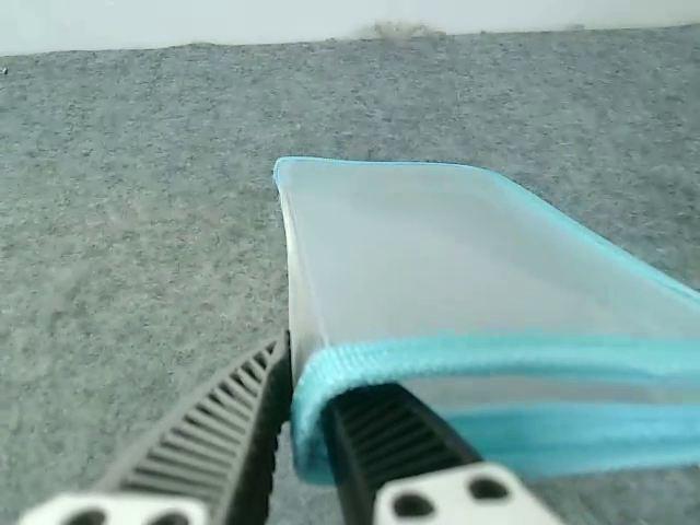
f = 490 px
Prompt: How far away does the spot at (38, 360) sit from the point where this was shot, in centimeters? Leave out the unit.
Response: 22.2

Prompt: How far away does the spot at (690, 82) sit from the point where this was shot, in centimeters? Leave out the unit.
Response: 29.6

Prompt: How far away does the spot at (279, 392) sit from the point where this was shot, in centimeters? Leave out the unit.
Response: 10.9

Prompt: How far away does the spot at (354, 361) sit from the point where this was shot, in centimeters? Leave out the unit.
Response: 10.2

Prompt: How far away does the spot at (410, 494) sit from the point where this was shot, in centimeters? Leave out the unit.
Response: 7.3

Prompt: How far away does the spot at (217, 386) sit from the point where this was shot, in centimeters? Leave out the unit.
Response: 10.2

